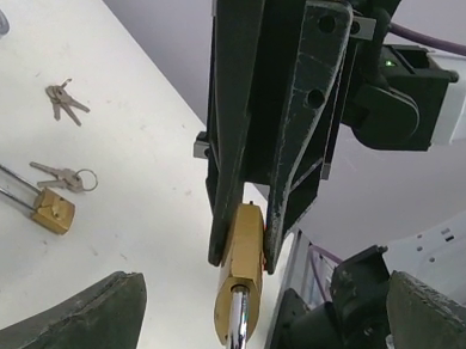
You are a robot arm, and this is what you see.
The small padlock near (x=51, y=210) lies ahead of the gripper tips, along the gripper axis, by 13.8 centimeters.
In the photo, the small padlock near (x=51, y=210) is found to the left of the gripper.
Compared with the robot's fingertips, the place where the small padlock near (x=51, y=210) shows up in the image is higher.
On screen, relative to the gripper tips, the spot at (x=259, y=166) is higher.
